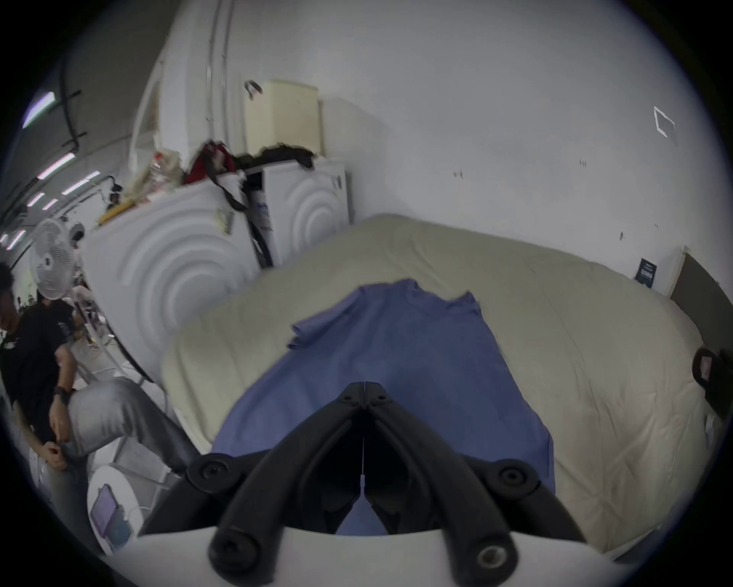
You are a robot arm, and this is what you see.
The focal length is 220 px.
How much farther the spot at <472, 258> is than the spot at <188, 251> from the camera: 0.179m.
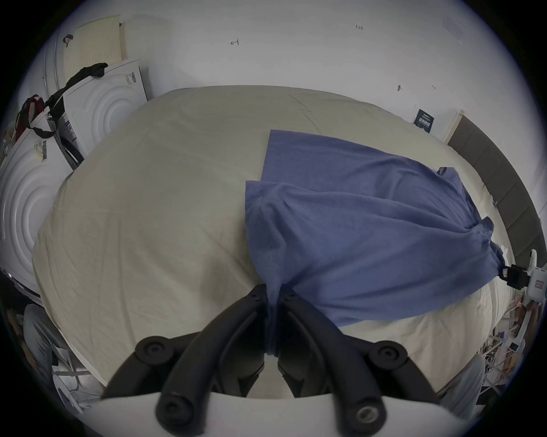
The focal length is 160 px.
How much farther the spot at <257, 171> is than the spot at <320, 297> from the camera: 0.092m.
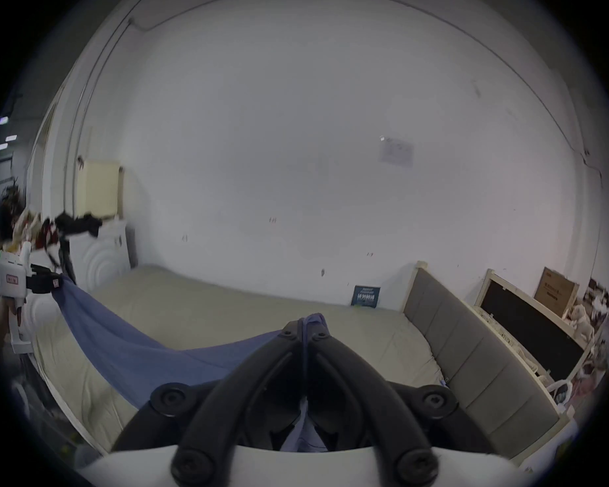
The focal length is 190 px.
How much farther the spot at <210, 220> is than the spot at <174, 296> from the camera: 0.194m.
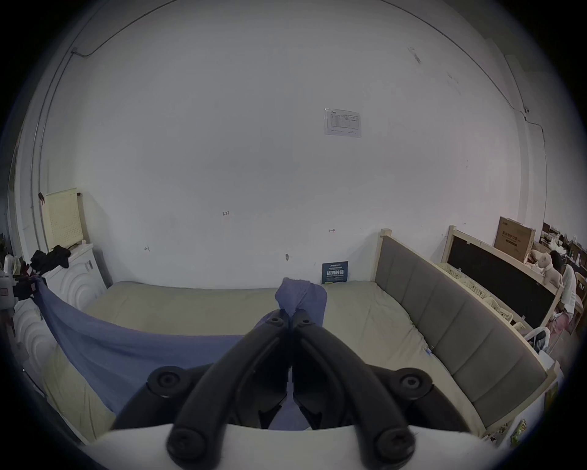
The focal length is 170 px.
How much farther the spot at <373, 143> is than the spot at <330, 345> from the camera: 0.804m.
